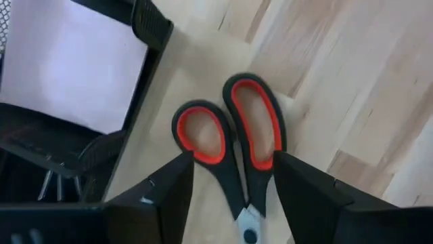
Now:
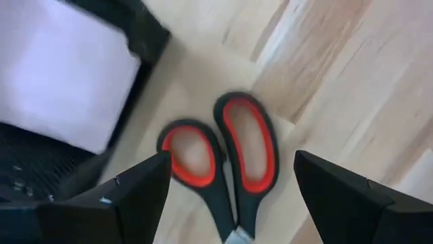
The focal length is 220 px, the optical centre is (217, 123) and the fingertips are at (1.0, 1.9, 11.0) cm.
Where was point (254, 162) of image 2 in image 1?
[262, 139]
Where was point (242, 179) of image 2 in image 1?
[251, 158]
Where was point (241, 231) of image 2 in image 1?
[252, 209]
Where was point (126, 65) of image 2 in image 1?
[136, 53]
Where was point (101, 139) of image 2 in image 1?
[118, 122]
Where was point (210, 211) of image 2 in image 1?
[221, 188]
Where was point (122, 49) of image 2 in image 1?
[130, 40]
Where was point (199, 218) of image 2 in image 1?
[210, 192]
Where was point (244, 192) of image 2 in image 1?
[253, 171]
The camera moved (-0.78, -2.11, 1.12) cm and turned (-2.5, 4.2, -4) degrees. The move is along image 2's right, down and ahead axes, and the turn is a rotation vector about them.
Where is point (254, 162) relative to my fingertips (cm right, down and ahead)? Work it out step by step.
Match in image 1: (262, 139)
Lens distortion: small
With the camera's turn undone = (262, 139) rotated by (2.5, -4.2, 4) degrees = (244, 132)
Shift in y = 132 − 162 = -30 px
Pixels from centre = 132 − 123 = 9 px
Depth = (focal length × move down − pixels from centre × move ahead) / shift = (220 × (-2.11) − 9 × 1.12) / (-30) = (-464.2 − 10.08) / (-30) = -474.28 / (-30) = 15.8 cm
Right of the camera = (x − centre x) × depth / focal length = (254 − 217) × 15.8 / 220 = 2.7 cm
Down from the camera = (y − centre y) × depth / focal length = (162 − 123) × 15.8 / 220 = 2.8 cm
Offset = (right, down, depth) − fingertips = (2.7, 2.8, 15.8) − (1.0, 1.9, 11.0) = (1.7, 0.9, 4.8) cm
Between the fingers? no
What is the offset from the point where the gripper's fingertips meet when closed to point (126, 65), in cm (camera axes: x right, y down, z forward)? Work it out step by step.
Match in image 1: (136, 53)
Lens distortion: small
With the camera's turn undone = (136, 53) rotated by (2.5, -4.2, 4) degrees = (121, 34)
Shift in y = 34 − 65 = -31 px
Pixels from centre = 34 − 123 = -89 px
Depth = (focal length × move down − pixels from centre × move ahead) / shift = (220 × (-2.11) − (-89) × 1.12) / (-31) = (-464.2 − (-99.68)) / (-31) = -364.52 / (-31) = 11.8 cm
Right of the camera = (x − centre x) × depth / focal length = (126 − 217) × 11.8 / 220 = -4.9 cm
Down from the camera = (y − centre y) × depth / focal length = (65 − 123) × 11.8 / 220 = -3.1 cm
Offset = (right, down, depth) − fingertips = (-4.9, -3.1, 11.8) − (1.0, 1.9, 11.0) = (-5.9, -5.0, 0.8) cm
Between the fingers? no
